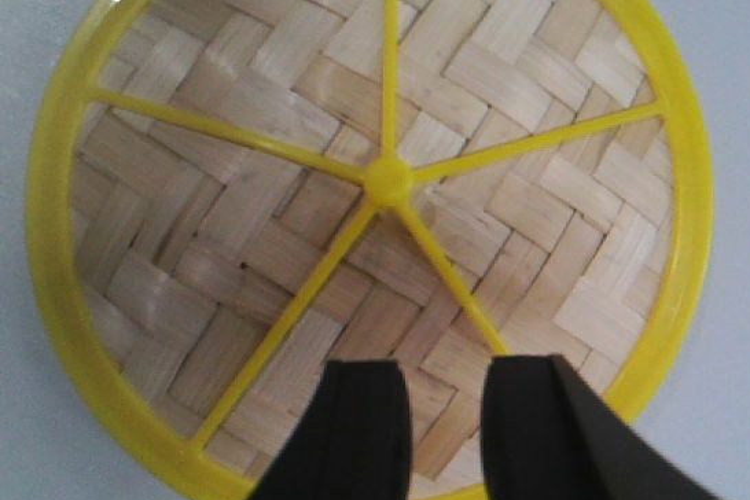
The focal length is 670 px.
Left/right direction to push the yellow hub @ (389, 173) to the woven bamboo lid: left.
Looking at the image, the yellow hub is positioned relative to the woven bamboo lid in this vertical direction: up.
